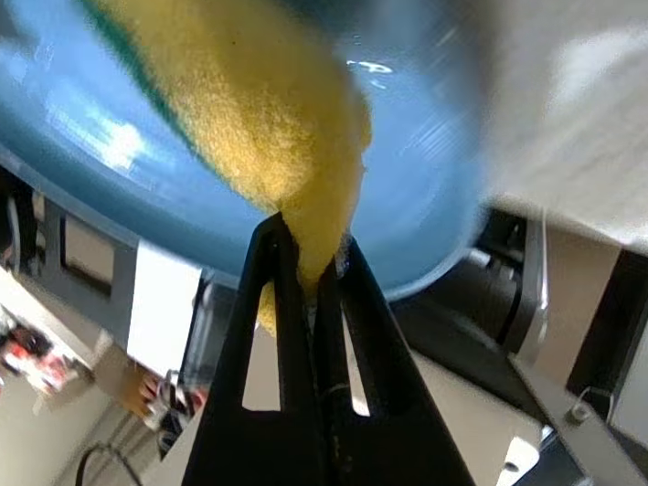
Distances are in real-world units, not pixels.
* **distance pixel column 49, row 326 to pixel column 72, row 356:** 0.127 meters
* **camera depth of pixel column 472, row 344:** 0.386 meters
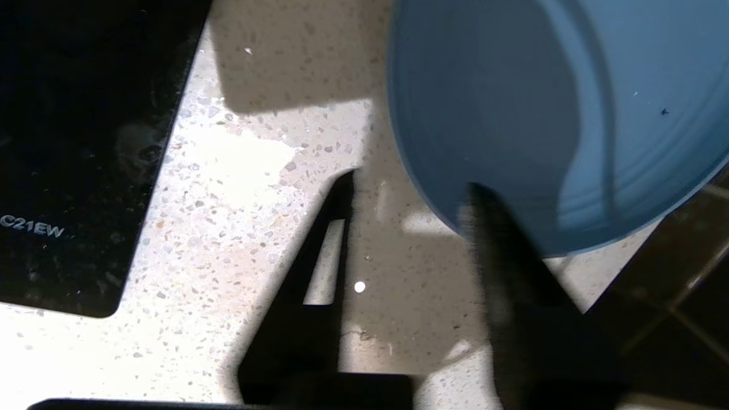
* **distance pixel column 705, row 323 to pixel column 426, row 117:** 0.646 meters
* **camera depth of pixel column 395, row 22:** 0.147 meters
